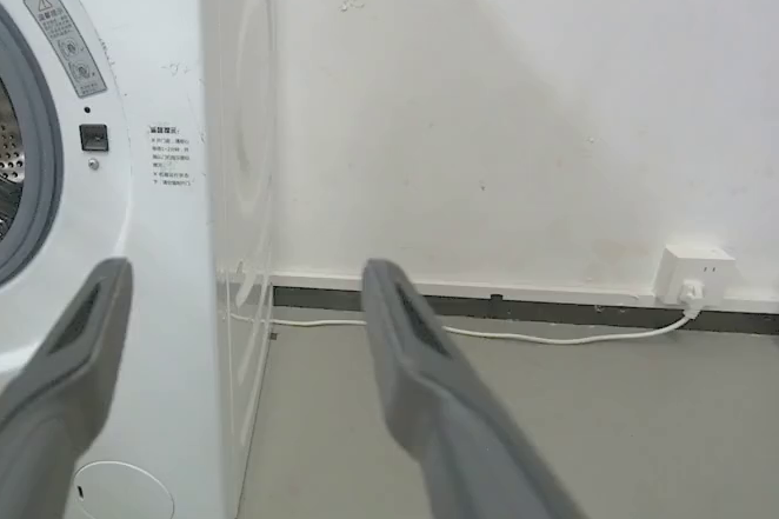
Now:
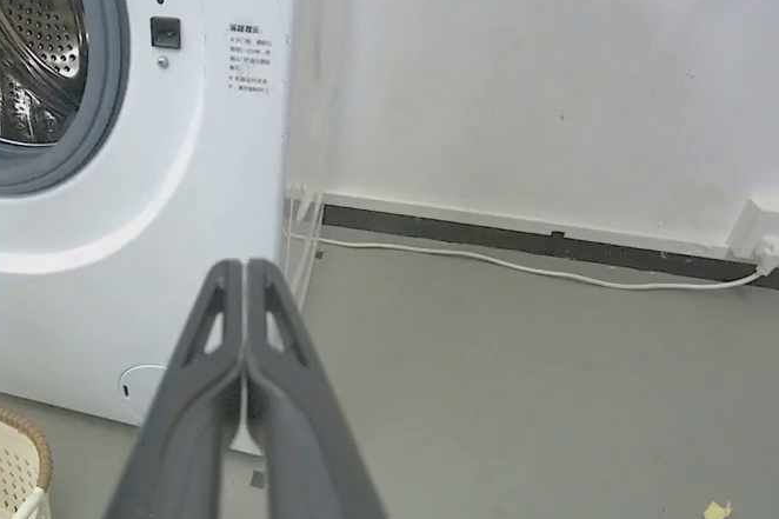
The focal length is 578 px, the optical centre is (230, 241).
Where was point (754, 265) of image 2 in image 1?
[682, 309]
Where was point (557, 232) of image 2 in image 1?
[495, 295]
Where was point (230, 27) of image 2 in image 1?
[150, 129]
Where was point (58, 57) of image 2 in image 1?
[5, 163]
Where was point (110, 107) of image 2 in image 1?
[47, 208]
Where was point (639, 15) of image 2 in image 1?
[535, 93]
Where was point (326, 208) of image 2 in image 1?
[275, 290]
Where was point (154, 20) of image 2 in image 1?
[83, 127]
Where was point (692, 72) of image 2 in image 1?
[591, 138]
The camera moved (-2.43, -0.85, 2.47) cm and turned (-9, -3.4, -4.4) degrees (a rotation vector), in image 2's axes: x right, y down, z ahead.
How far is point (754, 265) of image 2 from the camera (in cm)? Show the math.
Same point in image 1: (682, 309)
Lens distortion: too large to triangulate
Depth by eye ≈ 86.9 cm
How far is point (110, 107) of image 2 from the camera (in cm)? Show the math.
Same point in image 1: (47, 208)
Lens distortion: small
With the camera's turn undone = (47, 208) rotated by (9, 3.4, 4.4) degrees = (87, 104)
Shift in x = 87 − 110 = -23 px
Pixels from centre = 87 − 230 = -143 px
Depth = (focal length × move right − pixels from centre × move ahead) / shift = (578 × (-2.43) − (-143) × 2.47) / (-23) = (-1404.54 − (-353.21)) / (-23) = -1051.33 / (-23) = 45.7 cm
